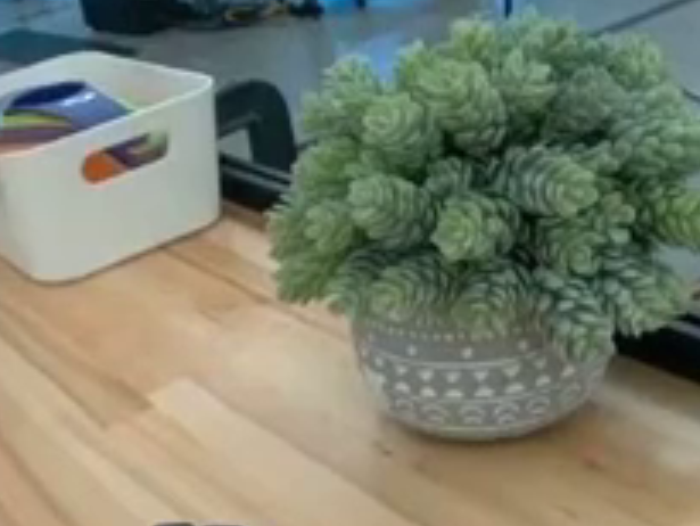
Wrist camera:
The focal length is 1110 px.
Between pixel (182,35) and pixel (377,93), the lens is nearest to pixel (377,93).
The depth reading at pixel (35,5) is 552.1 centimeters.
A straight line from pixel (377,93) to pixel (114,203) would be 26.3 centimeters long.
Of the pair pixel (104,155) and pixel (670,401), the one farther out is pixel (104,155).
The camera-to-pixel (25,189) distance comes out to 58.5 centimeters.
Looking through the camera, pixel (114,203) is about 61.8 centimeters away.
